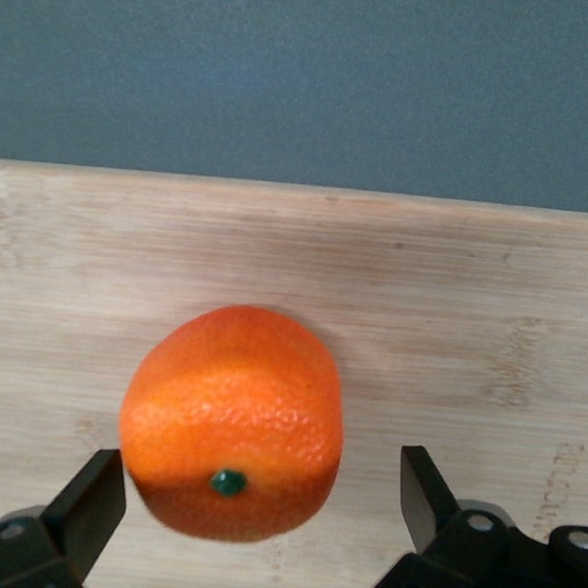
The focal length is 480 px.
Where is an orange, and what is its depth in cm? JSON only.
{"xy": [232, 410], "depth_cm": 12.1}
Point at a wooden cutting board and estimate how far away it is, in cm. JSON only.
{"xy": [504, 337], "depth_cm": 16.6}
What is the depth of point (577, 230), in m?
0.153
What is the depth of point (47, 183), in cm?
15.4
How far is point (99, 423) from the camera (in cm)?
18.6
